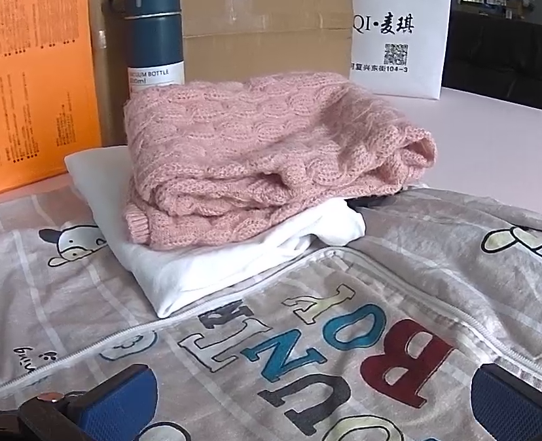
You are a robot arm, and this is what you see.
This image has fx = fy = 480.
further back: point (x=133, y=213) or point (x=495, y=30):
Point (x=495, y=30)
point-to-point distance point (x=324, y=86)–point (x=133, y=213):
20 cm
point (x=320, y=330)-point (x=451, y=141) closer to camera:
Point (x=320, y=330)
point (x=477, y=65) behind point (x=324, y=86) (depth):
137 cm
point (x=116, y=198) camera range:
36 cm
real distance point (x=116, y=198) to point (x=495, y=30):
181 cm
